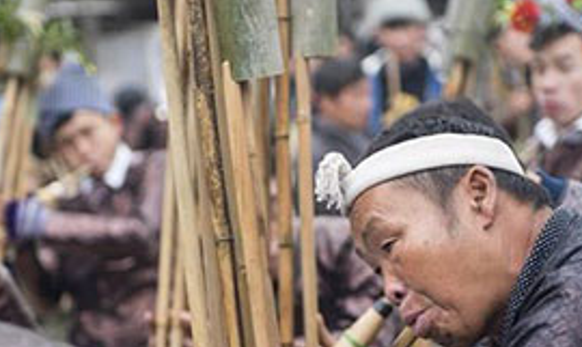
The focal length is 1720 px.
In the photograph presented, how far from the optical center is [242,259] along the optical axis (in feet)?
8.99

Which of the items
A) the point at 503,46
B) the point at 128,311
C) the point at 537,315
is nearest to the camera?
the point at 537,315

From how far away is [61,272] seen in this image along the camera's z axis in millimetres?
6129

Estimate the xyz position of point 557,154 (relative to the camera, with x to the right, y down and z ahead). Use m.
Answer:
(0.80, -0.06, 5.20)

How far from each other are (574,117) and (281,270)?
90.2 inches

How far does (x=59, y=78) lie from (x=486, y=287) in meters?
4.15

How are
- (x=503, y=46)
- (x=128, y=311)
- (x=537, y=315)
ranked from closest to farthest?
(x=537, y=315)
(x=128, y=311)
(x=503, y=46)

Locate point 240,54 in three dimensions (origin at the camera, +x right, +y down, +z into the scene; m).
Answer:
(-0.08, -0.18, 2.69)

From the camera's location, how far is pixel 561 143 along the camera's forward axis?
520 cm

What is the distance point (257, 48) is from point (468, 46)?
8.77 ft

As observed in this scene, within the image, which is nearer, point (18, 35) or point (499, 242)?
point (499, 242)

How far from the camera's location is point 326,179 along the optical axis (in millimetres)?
2752

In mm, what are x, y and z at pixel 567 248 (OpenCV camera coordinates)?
(405, 110, 2519)

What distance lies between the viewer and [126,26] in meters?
14.2

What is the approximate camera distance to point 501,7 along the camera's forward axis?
21.2 ft

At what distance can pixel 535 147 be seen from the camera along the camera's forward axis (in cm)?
578

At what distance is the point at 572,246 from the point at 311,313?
0.81 metres

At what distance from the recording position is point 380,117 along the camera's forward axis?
8.87 meters

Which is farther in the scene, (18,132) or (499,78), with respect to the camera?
(499,78)

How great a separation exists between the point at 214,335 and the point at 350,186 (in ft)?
1.05

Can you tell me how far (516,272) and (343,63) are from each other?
391cm

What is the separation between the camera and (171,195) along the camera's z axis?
344cm

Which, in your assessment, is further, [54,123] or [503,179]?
[54,123]
